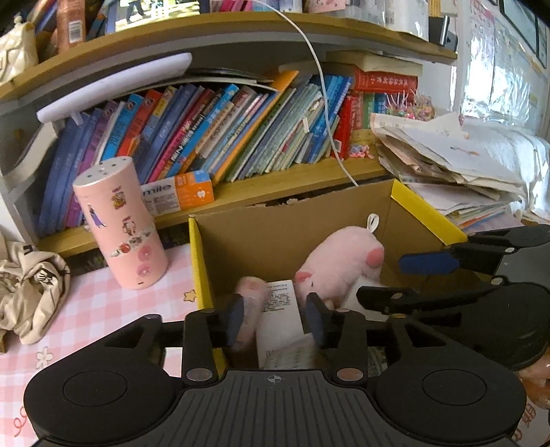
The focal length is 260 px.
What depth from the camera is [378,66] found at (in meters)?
0.42

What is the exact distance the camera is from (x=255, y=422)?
4.5 centimetres

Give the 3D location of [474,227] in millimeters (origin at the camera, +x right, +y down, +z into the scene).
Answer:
(390, -21, 396)

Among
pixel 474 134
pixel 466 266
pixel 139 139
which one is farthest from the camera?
pixel 474 134

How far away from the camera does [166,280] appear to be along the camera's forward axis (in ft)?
1.08

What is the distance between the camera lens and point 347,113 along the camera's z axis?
0.47 m

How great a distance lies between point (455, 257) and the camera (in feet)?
0.52

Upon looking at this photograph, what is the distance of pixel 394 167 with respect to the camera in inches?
17.32

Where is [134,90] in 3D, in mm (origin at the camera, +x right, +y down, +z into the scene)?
(-219, -228, 306)

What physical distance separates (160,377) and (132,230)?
26.3 cm

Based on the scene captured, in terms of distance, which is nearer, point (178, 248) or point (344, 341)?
point (344, 341)

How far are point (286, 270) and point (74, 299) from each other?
325 millimetres

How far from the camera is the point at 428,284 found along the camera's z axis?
24.5cm

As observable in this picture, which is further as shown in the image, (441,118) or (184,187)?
(441,118)

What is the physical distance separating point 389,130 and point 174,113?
37.1cm

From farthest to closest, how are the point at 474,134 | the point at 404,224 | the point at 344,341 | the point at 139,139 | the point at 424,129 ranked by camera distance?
the point at 474,134 > the point at 424,129 > the point at 139,139 > the point at 404,224 > the point at 344,341

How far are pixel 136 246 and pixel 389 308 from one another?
0.923ft

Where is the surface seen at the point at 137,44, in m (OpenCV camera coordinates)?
(-0.204, -0.285, 0.257)

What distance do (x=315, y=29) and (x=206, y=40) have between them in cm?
18.6

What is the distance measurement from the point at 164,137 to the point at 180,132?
1.13 inches

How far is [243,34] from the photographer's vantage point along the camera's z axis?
0.33m

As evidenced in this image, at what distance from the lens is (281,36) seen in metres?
0.36
